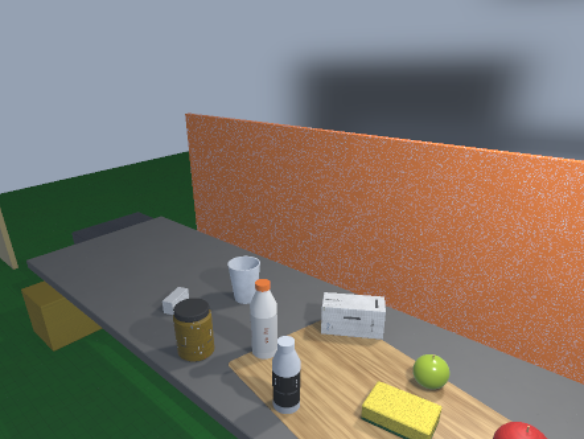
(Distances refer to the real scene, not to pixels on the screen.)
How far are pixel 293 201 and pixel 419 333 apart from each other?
618 millimetres

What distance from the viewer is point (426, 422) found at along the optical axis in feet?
2.30

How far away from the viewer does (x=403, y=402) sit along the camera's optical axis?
0.74 meters

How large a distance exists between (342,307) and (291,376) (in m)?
0.26

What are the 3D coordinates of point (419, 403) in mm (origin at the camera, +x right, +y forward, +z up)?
(215, 738, -314)

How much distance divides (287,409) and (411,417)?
0.21m

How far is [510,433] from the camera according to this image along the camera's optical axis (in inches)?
25.44

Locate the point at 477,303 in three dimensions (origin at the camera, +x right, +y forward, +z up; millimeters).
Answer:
(461, 1121, -213)

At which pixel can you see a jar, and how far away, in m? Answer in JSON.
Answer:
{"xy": [193, 329], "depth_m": 0.844}

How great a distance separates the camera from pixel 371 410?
0.72 metres

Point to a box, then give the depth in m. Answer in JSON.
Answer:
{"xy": [353, 315], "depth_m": 0.947}

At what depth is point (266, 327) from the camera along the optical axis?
2.830ft

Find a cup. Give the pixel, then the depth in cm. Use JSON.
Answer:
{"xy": [243, 278], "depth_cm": 105.4}

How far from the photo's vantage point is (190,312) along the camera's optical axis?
84.9 cm

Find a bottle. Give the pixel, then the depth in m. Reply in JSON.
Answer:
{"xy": [263, 320], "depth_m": 0.856}

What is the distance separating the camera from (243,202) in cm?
160.3

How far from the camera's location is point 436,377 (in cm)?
78.9
